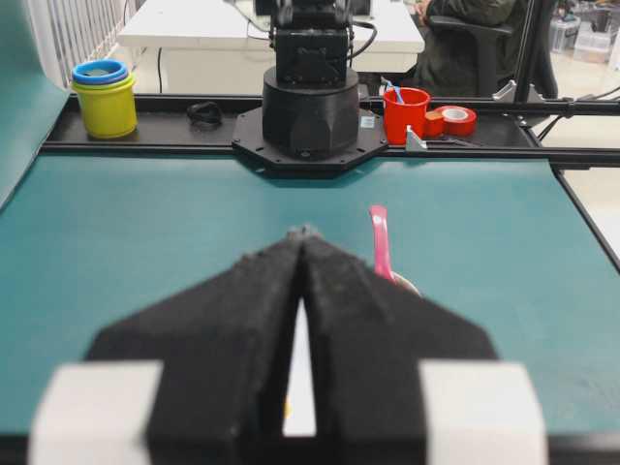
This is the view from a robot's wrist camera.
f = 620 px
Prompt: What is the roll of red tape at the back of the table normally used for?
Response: Sticking or sealing things.

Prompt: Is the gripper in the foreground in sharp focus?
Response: No, it's blurry.

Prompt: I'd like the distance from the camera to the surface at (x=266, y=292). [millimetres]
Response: 83

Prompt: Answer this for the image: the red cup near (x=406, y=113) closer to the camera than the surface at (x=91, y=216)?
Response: no

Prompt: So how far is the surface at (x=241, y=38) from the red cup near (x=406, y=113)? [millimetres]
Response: 738

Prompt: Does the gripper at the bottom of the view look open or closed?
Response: It looks closed, with its dark fingers meeting in the middle.

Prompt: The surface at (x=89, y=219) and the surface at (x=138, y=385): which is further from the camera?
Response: surface at (x=89, y=219)

